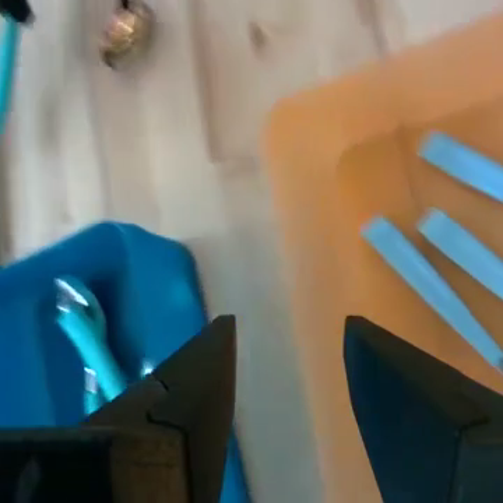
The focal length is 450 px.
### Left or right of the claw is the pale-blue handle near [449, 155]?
right

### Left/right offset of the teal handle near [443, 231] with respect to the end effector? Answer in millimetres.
right 84 mm

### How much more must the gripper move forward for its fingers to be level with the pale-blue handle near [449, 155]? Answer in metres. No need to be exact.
~0.13 m

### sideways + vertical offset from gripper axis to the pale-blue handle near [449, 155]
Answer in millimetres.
right 86 mm, up 26 mm

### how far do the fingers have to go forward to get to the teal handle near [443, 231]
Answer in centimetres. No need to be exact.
~11 cm

